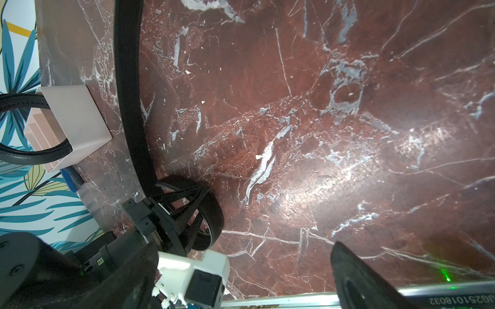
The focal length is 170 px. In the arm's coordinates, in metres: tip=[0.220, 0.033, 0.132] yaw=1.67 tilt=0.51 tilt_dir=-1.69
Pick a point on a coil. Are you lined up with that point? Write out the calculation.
Coil: pixel (211, 214)
Going straight down, the gripper lands at: (297, 163)
Error right in the image ≈ -0.118 m
Error up in the image ≈ -0.101 m
Image right, in the arm's axes = (cos(yaw), sin(yaw)) = (cos(1.67), sin(1.67)) = (-0.099, 0.995)
Image up, in the arm's axes = (-sin(yaw), cos(yaw)) = (-0.995, -0.099)
Move = error right × image right + error up × image up = -0.118 × (-0.099, 0.995) + (-0.101) × (-0.995, -0.099) = (0.112, -0.107) m
Goal = tip + move = (0.220, 0.033) + (0.112, -0.107) = (0.332, -0.074) m
Length of the move = √(0.112² + (-0.107)²) = 0.155 m
Lined up (within 0.02 m)? 0.155 ≥ 0.02, so no
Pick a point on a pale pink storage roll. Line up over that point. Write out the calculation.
Pale pink storage roll: pixel (77, 117)
Going straight down, the gripper lands at: (297, 163)
Error right in the image ≈ -0.415 m
Error up in the image ≈ 0.019 m
Image right, in the arm's axes = (cos(yaw), sin(yaw)) = (cos(1.67), sin(1.67)) = (-0.099, 0.995)
Image up, in the arm's axes = (-sin(yaw), cos(yaw)) = (-0.995, -0.099)
Move = error right × image right + error up × image up = -0.415 × (-0.099, 0.995) + 0.019 × (-0.995, -0.099) = (0.022, -0.415) m
Goal = tip + move = (0.220, 0.033) + (0.022, -0.415) = (0.242, -0.382) m
Length of the move = √(0.022² + (-0.415)²) = 0.416 m
Lined up to begin with (within 0.02 m)? 0.416 ≥ 0.02, so no
